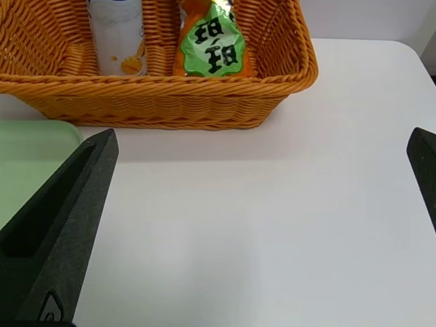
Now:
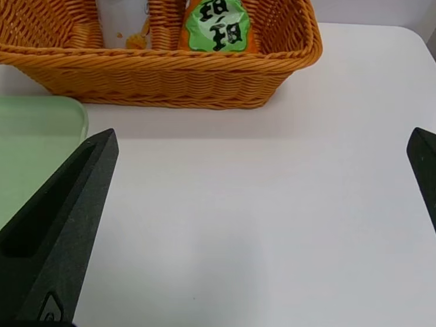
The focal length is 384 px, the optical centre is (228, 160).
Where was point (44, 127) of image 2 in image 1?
[39, 152]
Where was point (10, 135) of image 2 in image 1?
[6, 161]
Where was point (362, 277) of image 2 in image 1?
[362, 301]
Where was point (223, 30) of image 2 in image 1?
[218, 52]
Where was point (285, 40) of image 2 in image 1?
[281, 60]
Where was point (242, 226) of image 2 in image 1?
[240, 251]
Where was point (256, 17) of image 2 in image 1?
[251, 35]
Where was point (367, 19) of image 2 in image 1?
[361, 34]
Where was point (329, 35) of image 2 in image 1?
[324, 50]
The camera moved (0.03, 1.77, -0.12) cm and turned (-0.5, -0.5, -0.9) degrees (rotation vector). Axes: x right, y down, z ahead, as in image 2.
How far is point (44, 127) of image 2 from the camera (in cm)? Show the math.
Match in image 1: (39, 152)
Lens distortion: small
Without the rotation = (39, 152) rotated by (0.5, 0.5, 0.9) degrees = (43, 146)
Parallax in y = 146 - 127 = 19 px
Pixels from centre = 146 - 160 = -14 px
Depth = (focal length * move down - pixels from centre * move ahead) / parallax = (384 * 1.77 - (-14) * (-0.12)) / 19 = (679.68 - 1.68) / 19 = 678 / 19 = 35.7 cm
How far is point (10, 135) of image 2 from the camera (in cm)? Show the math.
Match in image 1: (6, 161)
Lens distortion: small
Without the rotation = (6, 161) rotated by (0.5, 0.5, 0.9) degrees = (10, 154)
Parallax in y = 154 - 135 = 19 px
Pixels from centre = 154 - 160 = -6 px
Depth = (focal length * move down - pixels from centre * move ahead) / parallax = (384 * 1.77 - (-6) * (-0.12)) / 19 = (679.68 - 0.72) / 19 = 678.96 / 19 = 35.7 cm
